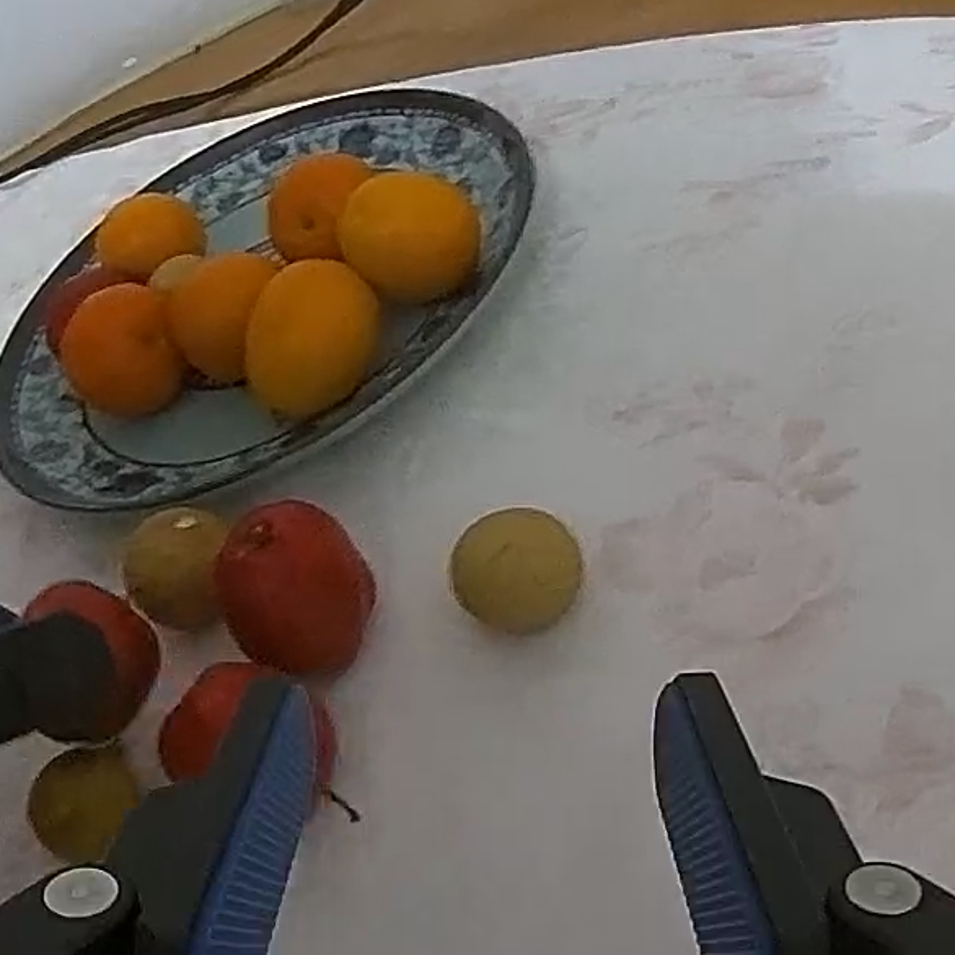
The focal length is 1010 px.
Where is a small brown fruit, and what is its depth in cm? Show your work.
Position in the image: (175, 543)
Opposite edges: (165, 625), (179, 506)
Size in pixels = sqrt((179 - 165)^2 + (625 - 506)^2) = 120 px
Actual size ≈ 2.6 cm
Depth = focal length * actual size / size in pixels = 1010 * 2.6 / 120 = 21.9 cm
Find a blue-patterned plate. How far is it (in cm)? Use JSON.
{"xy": [57, 447], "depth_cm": 26.7}
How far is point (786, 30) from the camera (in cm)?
30.5
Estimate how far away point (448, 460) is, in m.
0.23
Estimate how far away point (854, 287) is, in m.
0.22
